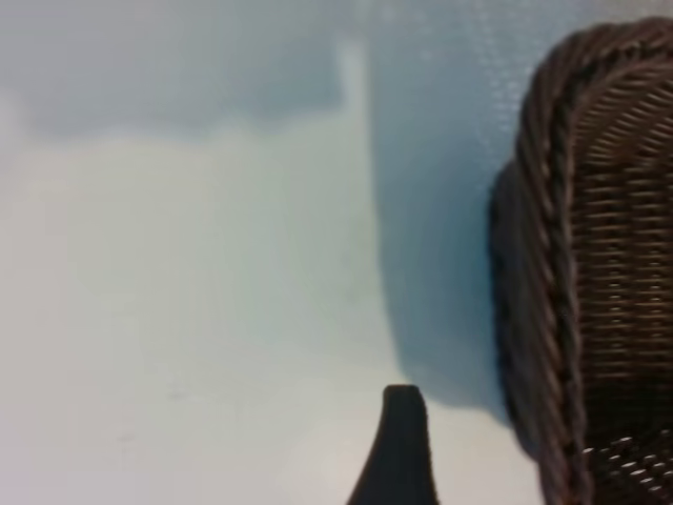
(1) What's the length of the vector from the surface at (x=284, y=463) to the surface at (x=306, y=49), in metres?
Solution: 0.130
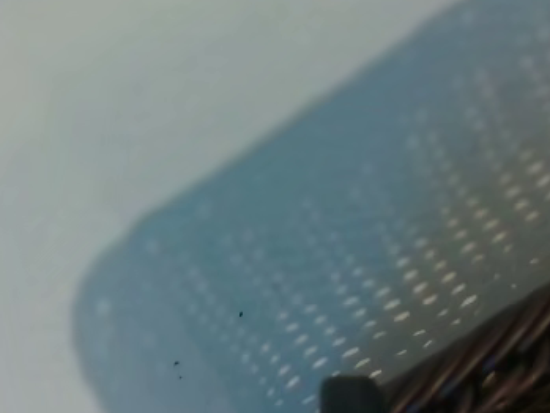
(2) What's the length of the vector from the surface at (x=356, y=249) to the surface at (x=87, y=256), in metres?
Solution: 0.072
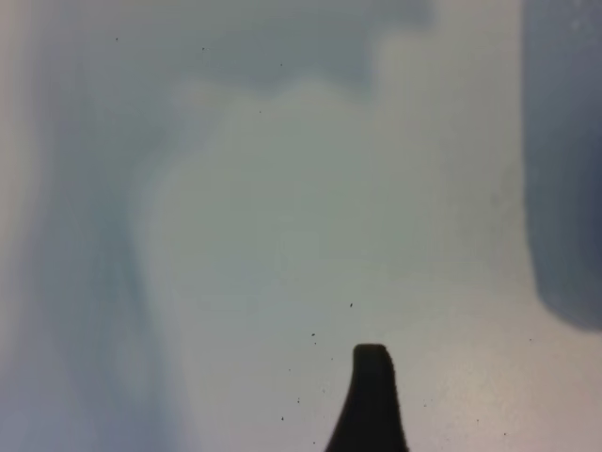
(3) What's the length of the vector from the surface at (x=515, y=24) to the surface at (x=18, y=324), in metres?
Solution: 0.285
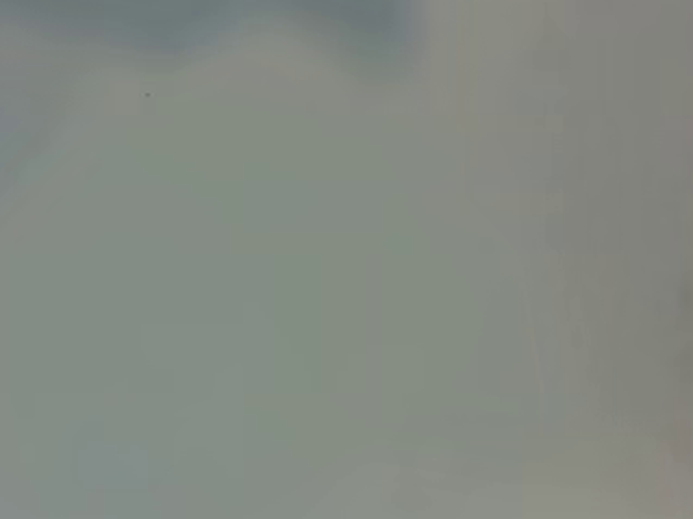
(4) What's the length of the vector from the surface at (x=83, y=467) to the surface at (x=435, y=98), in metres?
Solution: 0.100
